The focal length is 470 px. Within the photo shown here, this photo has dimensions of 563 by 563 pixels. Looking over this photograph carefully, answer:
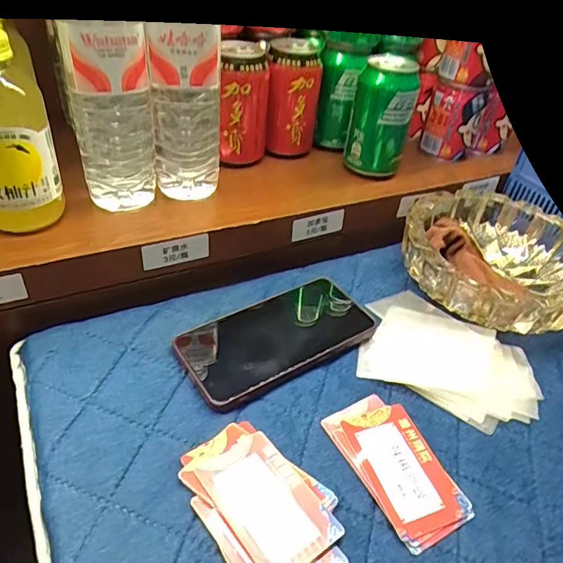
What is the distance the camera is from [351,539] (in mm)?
283

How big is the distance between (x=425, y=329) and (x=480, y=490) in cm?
14.4

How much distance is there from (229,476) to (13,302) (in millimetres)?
227

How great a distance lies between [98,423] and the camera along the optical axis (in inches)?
12.89

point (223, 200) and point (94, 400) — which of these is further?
point (223, 200)

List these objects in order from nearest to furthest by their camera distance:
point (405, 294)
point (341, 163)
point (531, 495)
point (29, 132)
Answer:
point (531, 495) → point (29, 132) → point (405, 294) → point (341, 163)

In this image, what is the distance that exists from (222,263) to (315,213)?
10.5 centimetres

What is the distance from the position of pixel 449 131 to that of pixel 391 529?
44.5 cm

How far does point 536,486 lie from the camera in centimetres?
32.5

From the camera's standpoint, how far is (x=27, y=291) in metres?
0.38

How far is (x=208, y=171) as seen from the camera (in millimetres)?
450

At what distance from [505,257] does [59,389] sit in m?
0.46

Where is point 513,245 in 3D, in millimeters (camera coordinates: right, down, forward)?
(259, -40, 530)

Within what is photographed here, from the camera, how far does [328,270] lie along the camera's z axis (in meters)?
0.48

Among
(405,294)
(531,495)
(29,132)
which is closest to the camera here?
(531,495)

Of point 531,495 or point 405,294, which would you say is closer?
point 531,495

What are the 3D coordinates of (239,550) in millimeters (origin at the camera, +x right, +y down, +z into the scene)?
(-24, 152, 268)

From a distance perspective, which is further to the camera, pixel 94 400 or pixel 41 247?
pixel 41 247

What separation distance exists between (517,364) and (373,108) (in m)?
0.29

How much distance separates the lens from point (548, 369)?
410 millimetres

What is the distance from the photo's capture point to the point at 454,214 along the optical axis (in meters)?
0.53

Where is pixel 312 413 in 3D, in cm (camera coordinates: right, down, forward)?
(2.3, 9.7, 35.0)

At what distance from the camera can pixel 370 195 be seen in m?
0.52
